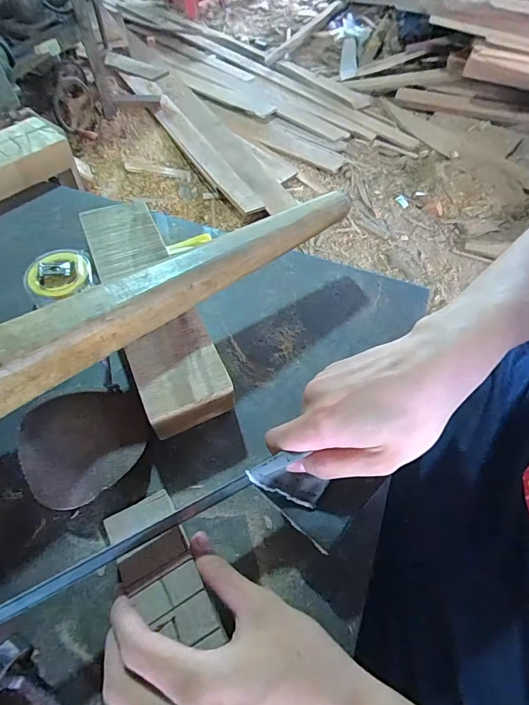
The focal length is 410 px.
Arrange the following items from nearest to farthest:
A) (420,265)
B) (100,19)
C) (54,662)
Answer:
(54,662)
(420,265)
(100,19)

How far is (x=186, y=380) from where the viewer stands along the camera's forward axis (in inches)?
12.08

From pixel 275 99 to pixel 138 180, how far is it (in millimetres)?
900

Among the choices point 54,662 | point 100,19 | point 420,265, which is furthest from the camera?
point 100,19

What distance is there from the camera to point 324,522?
0.862ft

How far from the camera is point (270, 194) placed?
166.1cm

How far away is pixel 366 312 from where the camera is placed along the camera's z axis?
39.8cm

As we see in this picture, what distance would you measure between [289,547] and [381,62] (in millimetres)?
2594

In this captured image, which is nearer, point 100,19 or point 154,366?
point 154,366

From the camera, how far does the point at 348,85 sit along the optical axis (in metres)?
2.134

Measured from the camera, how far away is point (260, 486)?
0.272 metres

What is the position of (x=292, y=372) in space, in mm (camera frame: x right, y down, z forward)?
(25, 18, 360)

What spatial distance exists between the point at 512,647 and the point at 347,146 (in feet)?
6.655

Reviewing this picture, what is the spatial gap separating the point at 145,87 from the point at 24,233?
200.6 cm

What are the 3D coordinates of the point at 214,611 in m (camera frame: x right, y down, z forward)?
(-0.029, 0.151, 0.237)

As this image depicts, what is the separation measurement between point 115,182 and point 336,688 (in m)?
1.808

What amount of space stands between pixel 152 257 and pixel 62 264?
0.288ft

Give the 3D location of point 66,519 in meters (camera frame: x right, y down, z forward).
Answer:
(-0.140, 0.118, 0.288)

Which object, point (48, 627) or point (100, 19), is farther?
point (100, 19)

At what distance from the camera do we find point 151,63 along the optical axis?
6.768 ft

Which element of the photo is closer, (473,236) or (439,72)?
(473,236)

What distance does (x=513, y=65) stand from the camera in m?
1.680

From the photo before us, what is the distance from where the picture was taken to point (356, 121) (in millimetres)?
2000
